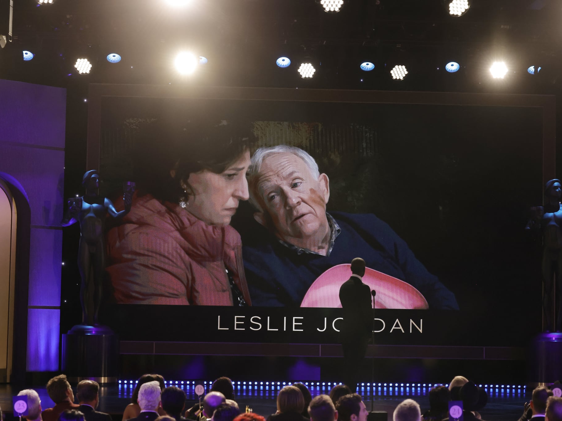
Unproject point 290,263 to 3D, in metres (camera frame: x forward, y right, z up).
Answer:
(17.55, 0.12, -0.63)

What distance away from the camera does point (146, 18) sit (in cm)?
1496

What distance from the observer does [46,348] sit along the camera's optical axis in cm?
1715

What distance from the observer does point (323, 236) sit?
1766 cm

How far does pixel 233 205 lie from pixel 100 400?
185 inches

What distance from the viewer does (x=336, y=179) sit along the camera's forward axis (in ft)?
58.1

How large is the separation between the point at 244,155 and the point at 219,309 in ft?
6.19

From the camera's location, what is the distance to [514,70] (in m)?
16.6

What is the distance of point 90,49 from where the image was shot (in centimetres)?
1597

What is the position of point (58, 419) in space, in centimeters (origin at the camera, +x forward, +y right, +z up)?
(746, -113, -106)

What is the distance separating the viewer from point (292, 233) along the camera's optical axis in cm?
1766

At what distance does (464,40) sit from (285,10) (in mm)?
1951

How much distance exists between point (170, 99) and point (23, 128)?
5.98 feet

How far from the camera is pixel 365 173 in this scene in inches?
698

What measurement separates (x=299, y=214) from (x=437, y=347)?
7.48 feet

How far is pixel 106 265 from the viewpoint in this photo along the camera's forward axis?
17426mm

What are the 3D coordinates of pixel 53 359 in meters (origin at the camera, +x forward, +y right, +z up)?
(17.16, -2.66, -1.74)

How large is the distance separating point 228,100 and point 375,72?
6.32 ft
